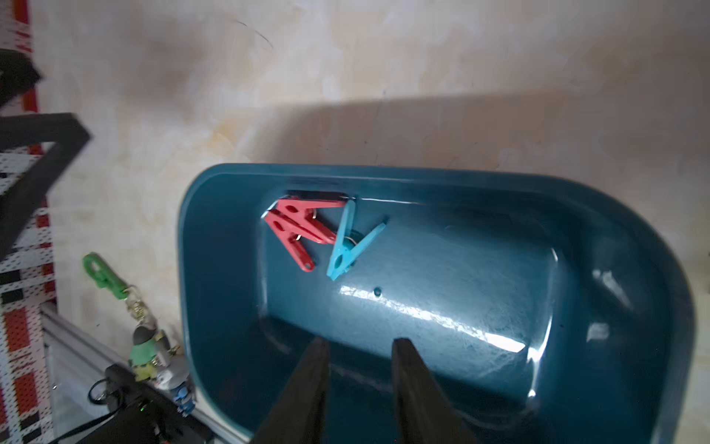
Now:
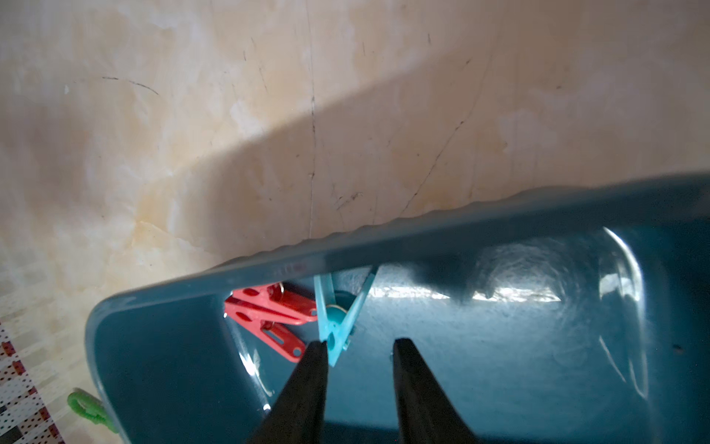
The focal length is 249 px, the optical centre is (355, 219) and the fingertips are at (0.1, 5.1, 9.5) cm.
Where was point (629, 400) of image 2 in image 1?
[525, 361]
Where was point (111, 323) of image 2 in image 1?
[210, 184]
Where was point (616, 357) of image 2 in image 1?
[525, 329]
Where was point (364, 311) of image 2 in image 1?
[369, 250]
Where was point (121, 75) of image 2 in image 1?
[250, 24]
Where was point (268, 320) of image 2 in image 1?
[297, 234]
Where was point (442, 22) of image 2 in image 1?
[483, 77]
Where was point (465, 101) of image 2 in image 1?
[482, 130]
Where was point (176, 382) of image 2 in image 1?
[216, 254]
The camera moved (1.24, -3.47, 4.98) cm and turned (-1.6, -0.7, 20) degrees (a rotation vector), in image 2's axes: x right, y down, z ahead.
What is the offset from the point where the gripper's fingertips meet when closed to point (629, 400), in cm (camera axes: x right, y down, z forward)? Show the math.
In image 1: (525, 361)
Lens distortion: small
With the camera's turn undone = (525, 361) rotated by (1.6, 0.7, -20) degrees = (565, 287)
Disparity in y = 287 - 400 = -113 px
Pixels from centre = 287 - 219 = 68 px
Depth = (focal length * move down - pixels from centre * move ahead) / disparity = (249 * (-3.47) - 68 * 4.98) / (-113) = (-864.03 - 338.64) / (-113) = -1202.67 / (-113) = 10.6 cm
Right of the camera ~ 11.7 cm
Down from the camera ~ 7.2 cm
From the fingertips = (right, down, depth) - fingertips = (11.7, 7.2, 10.6) - (0.1, 5.1, 9.5) = (11.6, 2.1, 1.1) cm
Would the fingertips close on that exact spot? no
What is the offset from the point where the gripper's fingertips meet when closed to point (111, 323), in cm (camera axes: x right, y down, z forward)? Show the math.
In image 1: (210, 184)
Lens distortion: small
With the camera's turn undone = (210, 184) rotated by (1.6, 0.7, -20) degrees = (209, 228)
Disparity in x = 209 - 111 = 98 px
Pixels from centre = 209 - 355 = -146 px
Depth = (focal length * move right - pixels from centre * move ahead) / disparity = (249 * 1.24 - (-146) * 4.98) / 98 = (308.76 - (-727.08)) / 98 = 1035.84 / 98 = 10.6 cm
Right of the camera ~ -10.5 cm
Down from the camera ~ 4.2 cm
From the fingertips = (right, down, depth) - fingertips = (-10.5, 4.2, 10.6) - (0.1, 5.1, 9.5) = (-10.6, -0.9, 1.1) cm
Would the fingertips close on that exact spot? no
